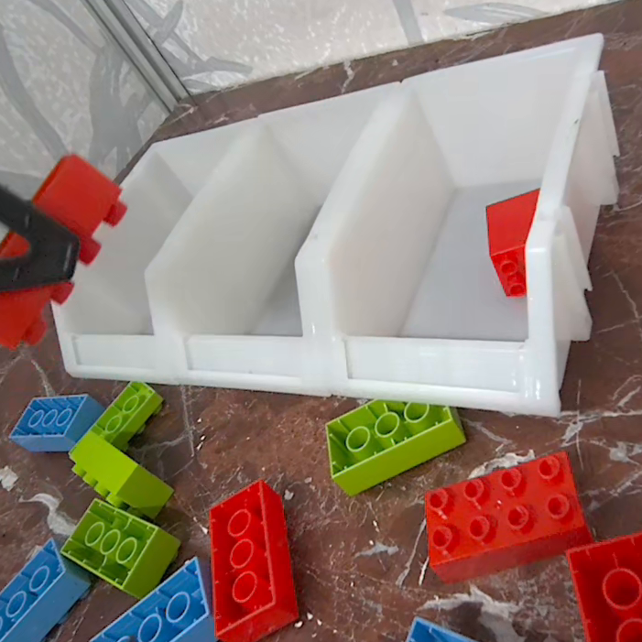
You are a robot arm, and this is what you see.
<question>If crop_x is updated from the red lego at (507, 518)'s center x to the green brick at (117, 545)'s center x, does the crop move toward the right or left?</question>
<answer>Left</answer>
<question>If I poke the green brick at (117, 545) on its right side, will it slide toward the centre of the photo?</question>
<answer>No</answer>
